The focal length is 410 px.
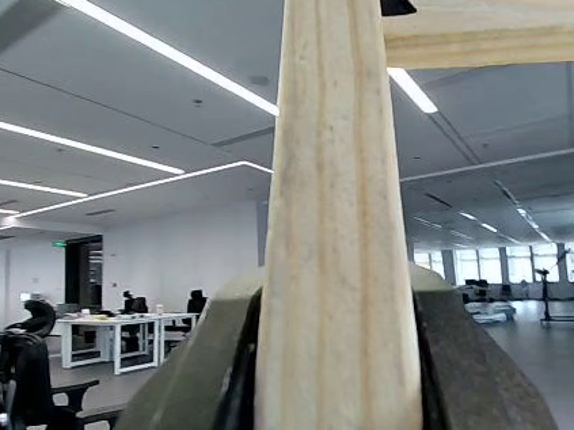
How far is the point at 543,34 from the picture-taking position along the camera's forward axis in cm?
14.0

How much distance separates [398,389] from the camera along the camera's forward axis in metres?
0.057

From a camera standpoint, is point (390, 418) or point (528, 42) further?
point (528, 42)

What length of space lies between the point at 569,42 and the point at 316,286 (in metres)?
0.139

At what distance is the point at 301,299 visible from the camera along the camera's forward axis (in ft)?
0.216

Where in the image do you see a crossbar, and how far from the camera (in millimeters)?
(569, 31), 139 millimeters

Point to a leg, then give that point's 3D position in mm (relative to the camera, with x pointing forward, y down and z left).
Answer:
(330, 137), at (81, -15, -9)

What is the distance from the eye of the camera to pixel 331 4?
0.341 feet

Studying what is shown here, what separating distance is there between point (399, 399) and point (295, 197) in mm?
38

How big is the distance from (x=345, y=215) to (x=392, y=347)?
2.4cm

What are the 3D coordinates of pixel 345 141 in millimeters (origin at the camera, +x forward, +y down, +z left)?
(80, -14, -11)

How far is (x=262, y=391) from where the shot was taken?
0.205 feet

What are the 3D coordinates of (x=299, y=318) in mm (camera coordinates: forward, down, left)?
(65, 16, -2)

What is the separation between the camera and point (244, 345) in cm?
6.6

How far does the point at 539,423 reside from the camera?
0.158 feet

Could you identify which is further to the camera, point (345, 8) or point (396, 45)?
point (396, 45)

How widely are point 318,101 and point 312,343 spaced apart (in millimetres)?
50

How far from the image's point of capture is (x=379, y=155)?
0.078 m

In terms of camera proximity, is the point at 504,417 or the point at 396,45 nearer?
the point at 504,417
